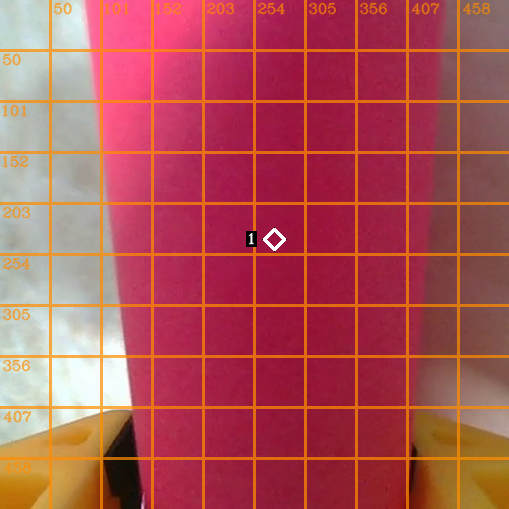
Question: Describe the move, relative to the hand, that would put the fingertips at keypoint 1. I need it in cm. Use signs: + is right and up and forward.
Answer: [+0.1, +4.5, -1.5]

